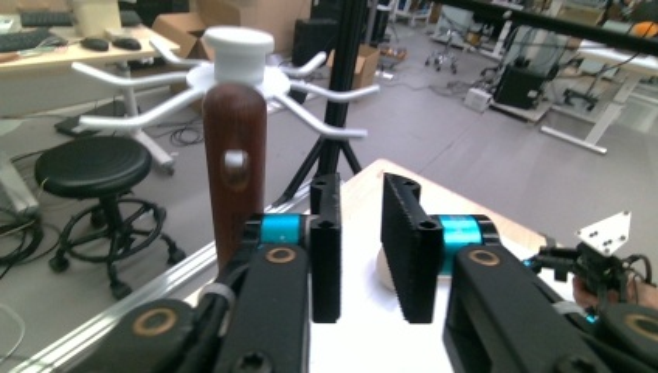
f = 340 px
Report the depth value at the surface at 512,52.

3.081 m

How far off is the surface at 466,156 from whoever took this picture?

2.333 m

Which one is farther, camera-wise: the surface at 81,311 or the surface at 174,28?

the surface at 174,28

Which lies at the greater depth: the surface at 283,249 or the surface at 69,327?

the surface at 69,327

What is the distance between the camera and the surface at 2,278?

1.155 m

how far between the surface at 174,28 and the surface at 466,156

2.054 m

Say how far the surface at 283,249 is from the surface at 81,311.

1.369 m

what's the real distance the surface at 2,278 to the surface at 69,327

0.341 m

